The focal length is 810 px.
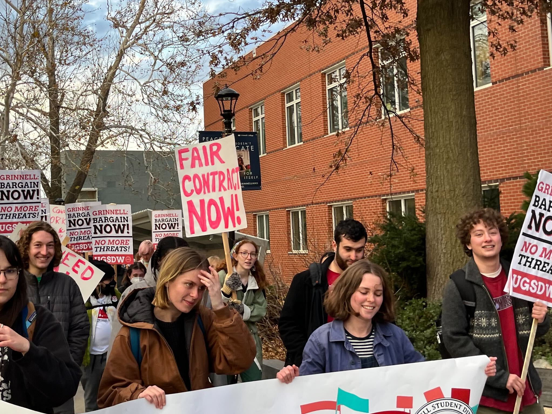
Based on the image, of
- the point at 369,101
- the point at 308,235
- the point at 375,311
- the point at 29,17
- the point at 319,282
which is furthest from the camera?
the point at 308,235

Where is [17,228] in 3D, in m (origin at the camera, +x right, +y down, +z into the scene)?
(-3.66, 0.31, 11.23)

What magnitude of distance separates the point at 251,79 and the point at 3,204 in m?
22.6

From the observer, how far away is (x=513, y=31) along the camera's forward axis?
13295mm

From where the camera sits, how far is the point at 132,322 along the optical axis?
3.84m

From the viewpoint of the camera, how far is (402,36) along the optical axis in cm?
1375

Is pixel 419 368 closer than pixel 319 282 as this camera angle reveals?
Yes

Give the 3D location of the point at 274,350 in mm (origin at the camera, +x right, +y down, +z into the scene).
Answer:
(-45, 2365, 13679)

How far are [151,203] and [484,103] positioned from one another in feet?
35.9

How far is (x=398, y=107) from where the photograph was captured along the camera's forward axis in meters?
22.3

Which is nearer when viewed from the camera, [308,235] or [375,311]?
[375,311]

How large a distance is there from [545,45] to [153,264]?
12569 mm

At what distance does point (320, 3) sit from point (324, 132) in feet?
47.9

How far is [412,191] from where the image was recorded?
856 inches

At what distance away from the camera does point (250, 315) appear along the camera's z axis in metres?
7.20

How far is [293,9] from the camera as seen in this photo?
1247 cm

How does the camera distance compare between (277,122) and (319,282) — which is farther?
(277,122)

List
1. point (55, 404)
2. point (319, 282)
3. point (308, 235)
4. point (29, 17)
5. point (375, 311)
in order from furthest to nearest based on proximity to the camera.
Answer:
1. point (308, 235)
2. point (29, 17)
3. point (319, 282)
4. point (375, 311)
5. point (55, 404)

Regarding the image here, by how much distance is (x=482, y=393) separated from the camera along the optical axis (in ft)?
15.8

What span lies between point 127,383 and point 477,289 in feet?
7.32

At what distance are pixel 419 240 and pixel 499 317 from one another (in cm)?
722

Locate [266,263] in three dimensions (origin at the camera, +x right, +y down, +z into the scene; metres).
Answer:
(-0.23, 1.30, 18.87)

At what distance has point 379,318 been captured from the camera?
450cm
